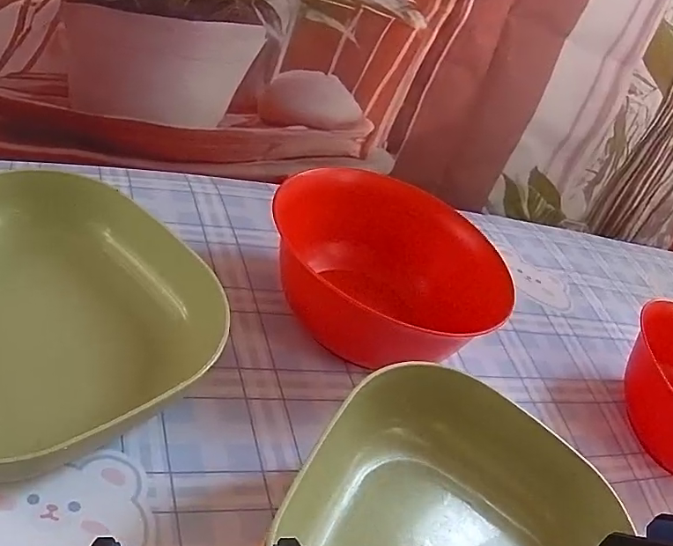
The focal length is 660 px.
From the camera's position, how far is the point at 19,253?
24.4 centimetres

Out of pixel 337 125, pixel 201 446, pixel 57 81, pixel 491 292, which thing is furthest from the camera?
pixel 337 125

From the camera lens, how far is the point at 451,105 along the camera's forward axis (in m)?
0.507

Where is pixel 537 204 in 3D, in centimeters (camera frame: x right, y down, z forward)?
(18.9, -6.8, 60.1)

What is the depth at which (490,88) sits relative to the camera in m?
0.504

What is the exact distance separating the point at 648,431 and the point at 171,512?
23.4 cm

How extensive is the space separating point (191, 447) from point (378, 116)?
34.0 centimetres

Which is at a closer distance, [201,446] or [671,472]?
[201,446]

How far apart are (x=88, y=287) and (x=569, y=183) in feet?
1.572

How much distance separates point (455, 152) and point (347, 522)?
39.7 cm

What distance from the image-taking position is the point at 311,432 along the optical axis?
0.238m

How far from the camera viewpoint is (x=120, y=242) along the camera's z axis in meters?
0.254

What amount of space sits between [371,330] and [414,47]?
28.8 cm

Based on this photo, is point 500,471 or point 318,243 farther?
point 318,243

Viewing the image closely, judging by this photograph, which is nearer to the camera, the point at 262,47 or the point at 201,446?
the point at 201,446

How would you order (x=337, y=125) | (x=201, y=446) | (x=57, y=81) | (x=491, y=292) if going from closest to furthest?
(x=201, y=446), (x=491, y=292), (x=57, y=81), (x=337, y=125)

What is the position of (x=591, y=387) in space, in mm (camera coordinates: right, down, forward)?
(137, 54, 331)

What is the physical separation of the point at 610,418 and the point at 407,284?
0.127 m

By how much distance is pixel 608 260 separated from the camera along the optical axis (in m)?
0.464

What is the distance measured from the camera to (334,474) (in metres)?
0.200

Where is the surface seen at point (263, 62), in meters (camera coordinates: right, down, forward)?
(-0.042, -0.139, 0.423)

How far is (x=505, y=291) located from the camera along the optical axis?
0.912ft

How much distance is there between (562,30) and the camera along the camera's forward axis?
0.480 m
